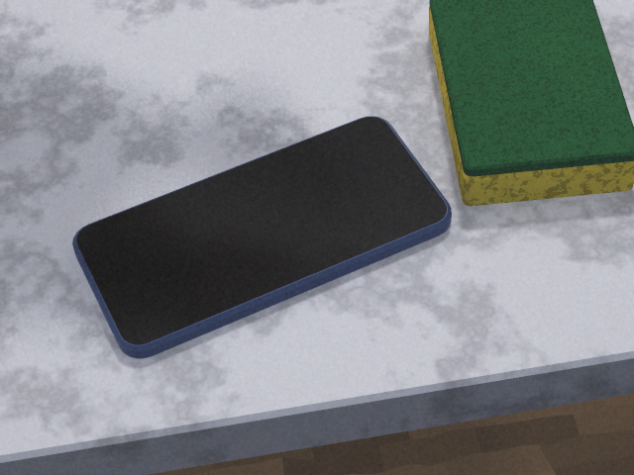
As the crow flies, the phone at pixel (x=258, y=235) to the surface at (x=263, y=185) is 1 in.
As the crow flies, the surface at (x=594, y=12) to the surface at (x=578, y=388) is 7 in.
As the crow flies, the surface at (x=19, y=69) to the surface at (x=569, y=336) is 11 in.
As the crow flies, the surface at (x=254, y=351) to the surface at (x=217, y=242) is 2 in.
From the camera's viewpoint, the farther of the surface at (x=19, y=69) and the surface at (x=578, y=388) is the surface at (x=19, y=69).
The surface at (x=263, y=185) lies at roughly 22 in from the camera.
